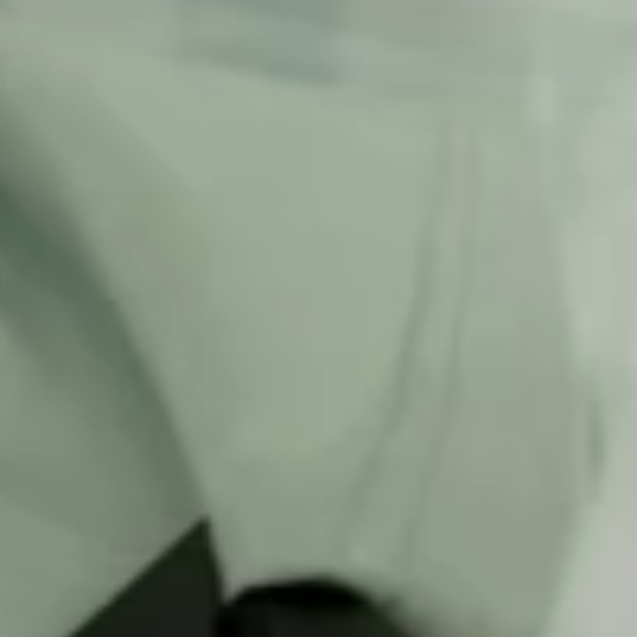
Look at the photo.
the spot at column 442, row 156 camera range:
34.5 centimetres
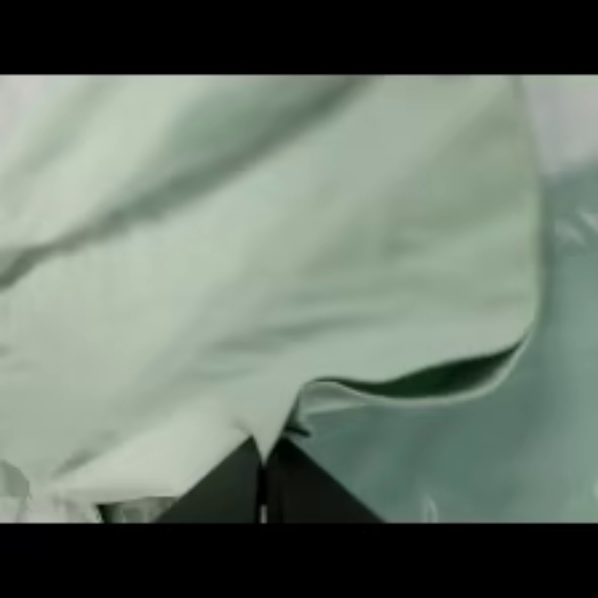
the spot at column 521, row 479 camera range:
24.6 centimetres
